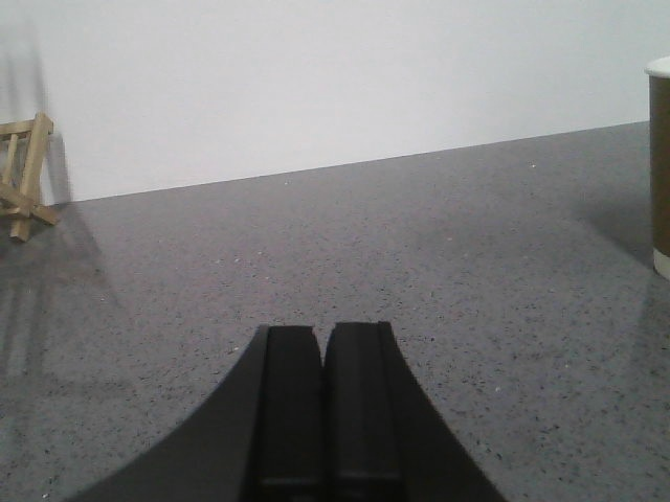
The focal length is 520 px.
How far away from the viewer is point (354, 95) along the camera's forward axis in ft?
2.195

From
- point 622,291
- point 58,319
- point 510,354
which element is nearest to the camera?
point 510,354

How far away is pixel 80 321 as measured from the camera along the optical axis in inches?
14.93

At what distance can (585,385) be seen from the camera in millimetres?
254

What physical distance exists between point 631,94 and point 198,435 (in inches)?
29.47

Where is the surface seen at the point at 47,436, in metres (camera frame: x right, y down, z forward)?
(-0.143, 0.107, 0.270)

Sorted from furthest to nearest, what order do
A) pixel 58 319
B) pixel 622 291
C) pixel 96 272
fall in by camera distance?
pixel 96 272
pixel 58 319
pixel 622 291

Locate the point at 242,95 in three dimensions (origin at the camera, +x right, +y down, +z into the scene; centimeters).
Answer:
(-10.5, -17.4, 66.9)

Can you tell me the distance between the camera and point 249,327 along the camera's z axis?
345 millimetres

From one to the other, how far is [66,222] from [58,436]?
38.3cm

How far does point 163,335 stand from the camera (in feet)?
1.139

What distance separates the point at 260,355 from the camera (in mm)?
101

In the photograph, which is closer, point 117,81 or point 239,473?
point 239,473

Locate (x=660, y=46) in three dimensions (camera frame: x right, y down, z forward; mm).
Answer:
(416, -228, 642)

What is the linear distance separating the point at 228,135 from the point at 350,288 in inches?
15.00

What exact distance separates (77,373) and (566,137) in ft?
2.008

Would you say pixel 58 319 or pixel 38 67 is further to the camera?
pixel 38 67

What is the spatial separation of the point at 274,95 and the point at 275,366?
1.994 ft

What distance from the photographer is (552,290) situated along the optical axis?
339 mm

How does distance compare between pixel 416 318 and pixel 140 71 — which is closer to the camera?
pixel 416 318

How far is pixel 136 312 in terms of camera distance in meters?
0.382

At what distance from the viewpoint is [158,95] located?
668 millimetres
